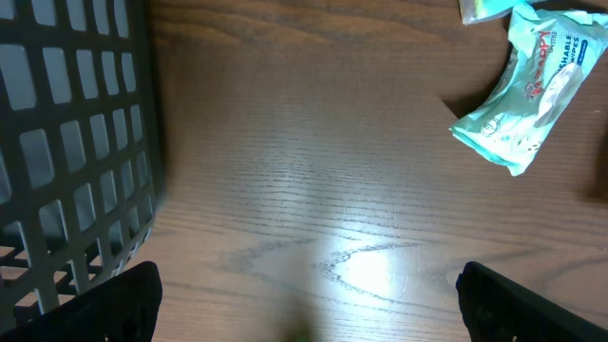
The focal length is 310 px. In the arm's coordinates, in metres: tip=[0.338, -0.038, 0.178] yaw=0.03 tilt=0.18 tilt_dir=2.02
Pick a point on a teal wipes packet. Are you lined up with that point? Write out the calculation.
Teal wipes packet: pixel (558, 39)
Spot straight below the gripper: (321, 148)
Gap right in the image ≈ 0.153 m
Gap up in the image ≈ 0.085 m
Image right, in the arm's axes = (cos(yaw), sin(yaw)) = (cos(0.03), sin(0.03)) = (1.000, 0.030)
Image up, in the arm's axes = (-sin(yaw), cos(yaw)) = (-0.030, 1.000)
Move = gap right × image right + gap up × image up = 0.153 × (1.000, 0.030) + 0.085 × (-0.030, 1.000) = (0.150, 0.090) m
Goal = tip + move = (0.338, -0.038) + (0.150, 0.090) = (0.488, 0.052) m
Length of the move = √(0.150² + 0.090²) = 0.175 m
Lined up (within 0.02 m)? 0.175 ≥ 0.02, so no
